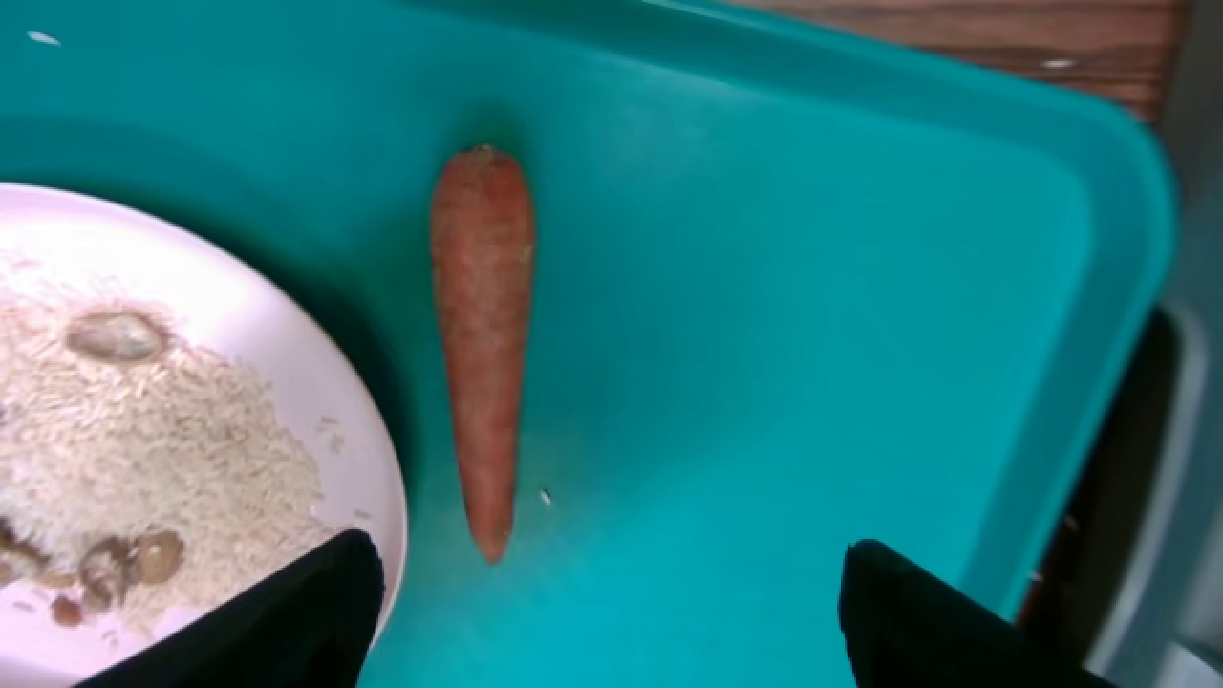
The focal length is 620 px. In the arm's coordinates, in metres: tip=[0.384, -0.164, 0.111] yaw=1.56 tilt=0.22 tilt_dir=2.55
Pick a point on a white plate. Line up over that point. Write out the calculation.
White plate: at (69, 230)
Where the gripper would land: (569, 360)
Offset right in the image ≈ -0.133 m
Offset up in the image ≈ 0.044 m
Image right, in the arm's axes = (cos(yaw), sin(yaw)) = (cos(1.56), sin(1.56)) = (0.011, 1.000)
Image up, in the arm's axes = (-sin(yaw), cos(yaw)) = (-1.000, 0.011)
Move = offset right × image right + offset up × image up = -0.133 × (0.011, 1.000) + 0.044 × (-1.000, 0.011) = (-0.045, -0.133) m
Goal = tip + move = (0.384, -0.164) + (-0.045, -0.133) = (0.339, -0.297) m
Distance to move = √((-0.045)² + (-0.133)²) = 0.140 m
Lined up to begin with (within 0.02 m)? 0.140 ≥ 0.02, so no
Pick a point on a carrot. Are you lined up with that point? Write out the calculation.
Carrot: at (482, 222)
Where the gripper would land: (569, 360)
Offset right in the image ≈ -0.023 m
Offset up in the image ≈ 0.046 m
Image right, in the arm's axes = (cos(yaw), sin(yaw)) = (cos(1.56), sin(1.56)) = (0.011, 1.000)
Image up, in the arm's axes = (-sin(yaw), cos(yaw)) = (-1.000, 0.011)
Move = offset right × image right + offset up × image up = -0.023 × (0.011, 1.000) + 0.046 × (-1.000, 0.011) = (-0.046, -0.022) m
Goal = tip + move = (0.384, -0.164) + (-0.046, -0.022) = (0.338, -0.186) m
Distance to move = √((-0.046)² + (-0.022)²) = 0.051 m
Lined up (within 0.02 m)? 0.051 ≥ 0.02, so no
